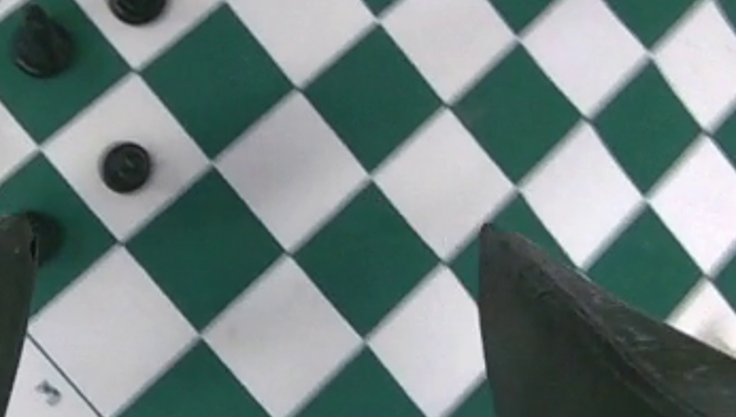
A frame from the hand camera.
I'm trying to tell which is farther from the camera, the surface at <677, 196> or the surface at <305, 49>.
the surface at <677, 196>
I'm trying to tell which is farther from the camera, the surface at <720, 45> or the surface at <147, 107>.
the surface at <720, 45>
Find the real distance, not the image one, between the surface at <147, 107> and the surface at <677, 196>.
19.1 cm
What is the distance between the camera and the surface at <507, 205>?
31.7 cm
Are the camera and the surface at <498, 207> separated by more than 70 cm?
no
